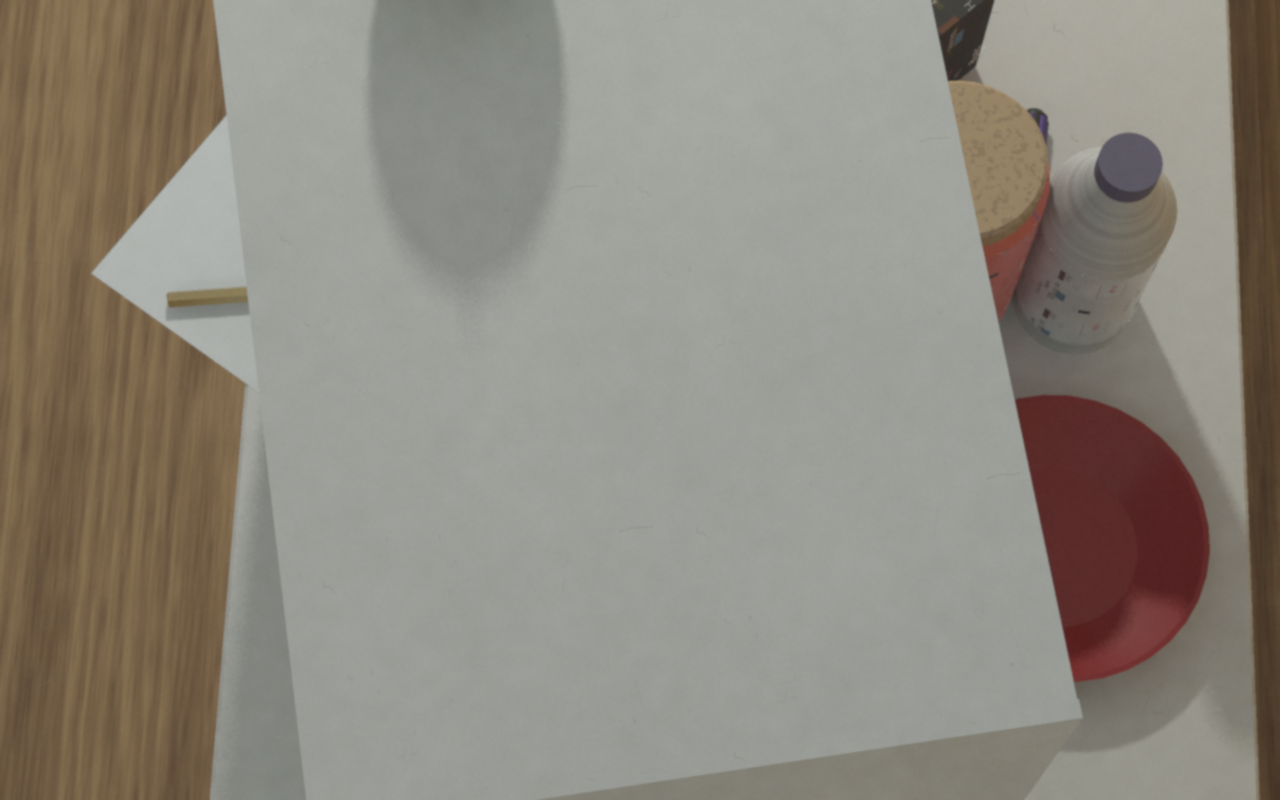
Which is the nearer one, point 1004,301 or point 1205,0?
point 1004,301

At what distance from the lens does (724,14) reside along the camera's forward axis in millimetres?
1053

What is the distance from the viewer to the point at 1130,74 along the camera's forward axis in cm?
151.8

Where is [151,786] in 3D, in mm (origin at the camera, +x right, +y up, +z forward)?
(-348, -275, 2012)

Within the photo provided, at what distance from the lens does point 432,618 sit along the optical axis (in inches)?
38.36

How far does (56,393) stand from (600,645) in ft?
3.990

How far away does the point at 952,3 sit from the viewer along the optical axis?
1433 millimetres

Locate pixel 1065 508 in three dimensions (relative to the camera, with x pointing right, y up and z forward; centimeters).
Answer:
(21.6, -5.5, 143.2)

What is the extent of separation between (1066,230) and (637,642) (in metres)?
0.460

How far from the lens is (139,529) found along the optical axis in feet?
6.807

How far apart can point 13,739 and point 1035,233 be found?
956mm

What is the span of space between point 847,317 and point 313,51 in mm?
222

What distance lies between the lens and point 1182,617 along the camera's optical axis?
1394mm

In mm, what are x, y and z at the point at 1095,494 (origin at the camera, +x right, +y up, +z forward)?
(231, -48, 1435)

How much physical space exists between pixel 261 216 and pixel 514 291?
0.316 ft

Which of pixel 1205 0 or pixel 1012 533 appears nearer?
pixel 1012 533

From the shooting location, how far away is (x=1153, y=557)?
4.658 ft

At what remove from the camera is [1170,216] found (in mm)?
1353

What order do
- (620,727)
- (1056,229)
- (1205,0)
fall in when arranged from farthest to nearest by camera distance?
(1205,0) > (1056,229) > (620,727)

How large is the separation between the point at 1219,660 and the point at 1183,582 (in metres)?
0.044

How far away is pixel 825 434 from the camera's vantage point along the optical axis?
99.8 cm

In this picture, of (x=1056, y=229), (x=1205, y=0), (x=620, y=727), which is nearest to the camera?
(x=620, y=727)
